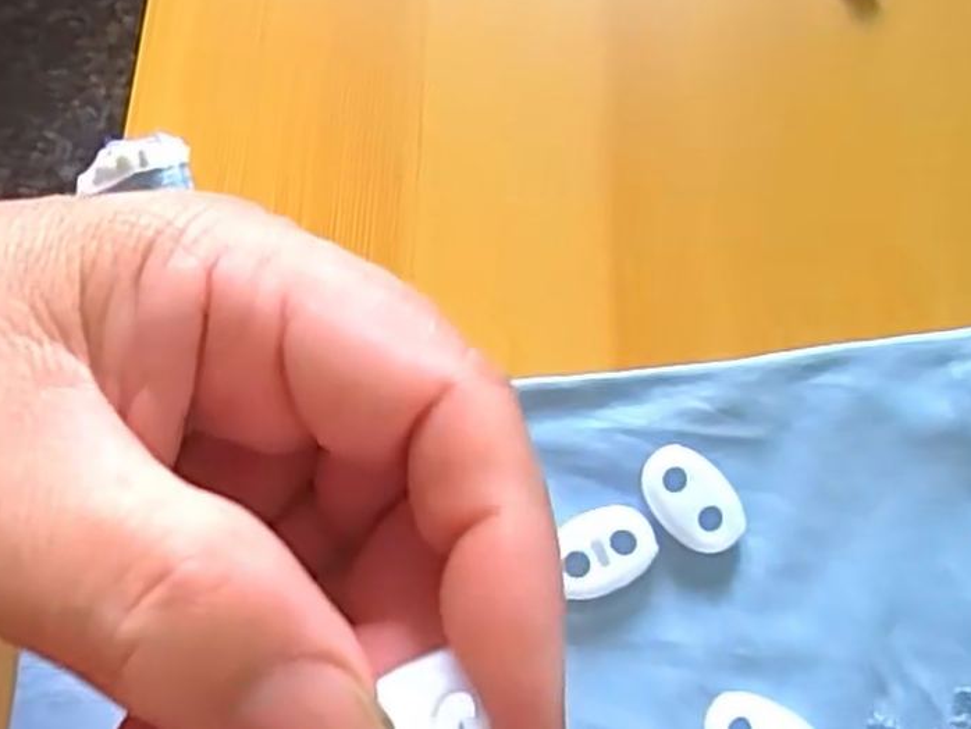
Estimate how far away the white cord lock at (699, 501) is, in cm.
20.0
